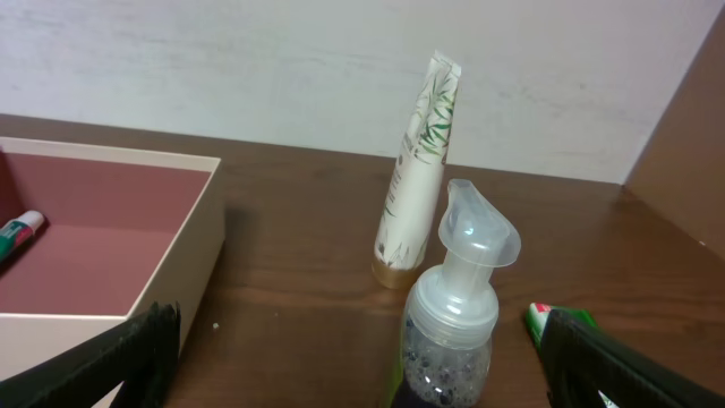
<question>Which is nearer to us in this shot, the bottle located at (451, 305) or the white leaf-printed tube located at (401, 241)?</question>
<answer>The bottle.</answer>
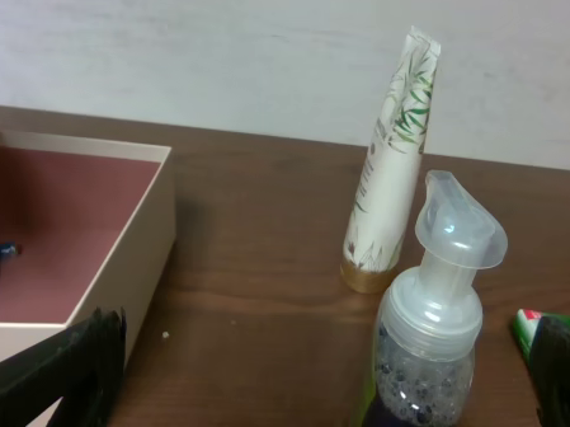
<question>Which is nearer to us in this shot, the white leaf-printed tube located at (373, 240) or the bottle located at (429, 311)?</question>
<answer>The bottle.</answer>
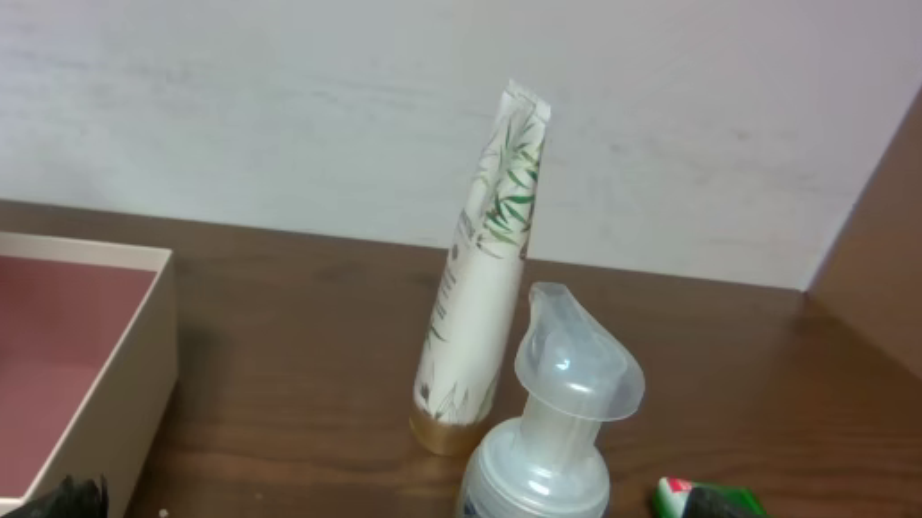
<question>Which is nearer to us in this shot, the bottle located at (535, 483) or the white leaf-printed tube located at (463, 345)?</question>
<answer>The bottle.</answer>
